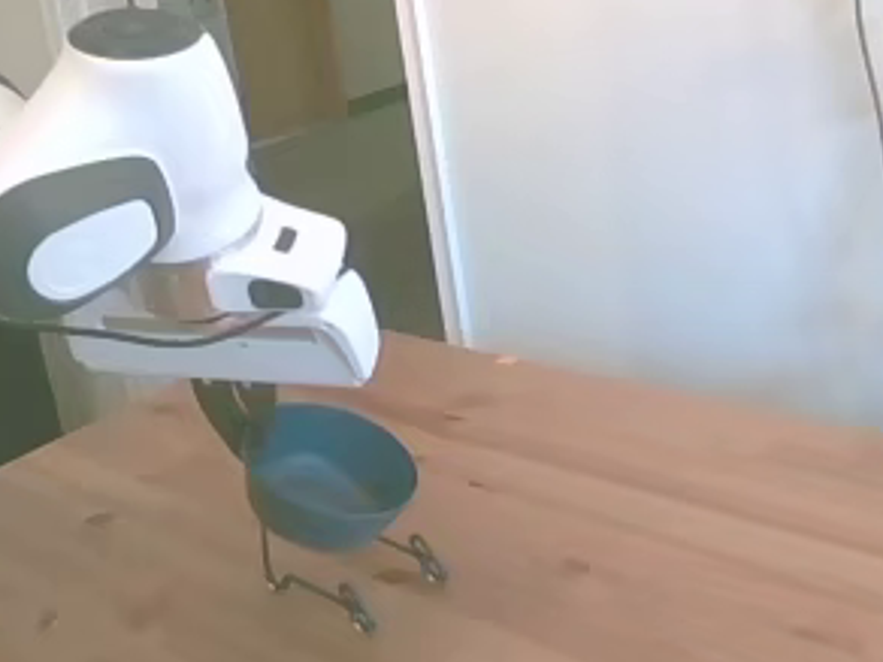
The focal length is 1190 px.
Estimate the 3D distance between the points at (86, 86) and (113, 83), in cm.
1.4
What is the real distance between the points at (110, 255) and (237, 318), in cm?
13.7
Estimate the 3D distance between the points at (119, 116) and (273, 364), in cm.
21.2
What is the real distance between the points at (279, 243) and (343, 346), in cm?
7.5
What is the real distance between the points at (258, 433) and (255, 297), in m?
0.154
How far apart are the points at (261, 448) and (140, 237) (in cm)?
25.0
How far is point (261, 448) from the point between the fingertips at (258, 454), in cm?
2.5
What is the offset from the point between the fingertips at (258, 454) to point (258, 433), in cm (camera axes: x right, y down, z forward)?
0.6, -2.1, -3.2
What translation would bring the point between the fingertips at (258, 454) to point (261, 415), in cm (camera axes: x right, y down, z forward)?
1.1, -3.6, -4.4
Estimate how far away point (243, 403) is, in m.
0.788
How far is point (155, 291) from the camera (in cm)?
68.9
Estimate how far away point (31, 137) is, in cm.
59.3
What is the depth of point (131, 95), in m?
0.605
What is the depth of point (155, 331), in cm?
74.9
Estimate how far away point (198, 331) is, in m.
0.745
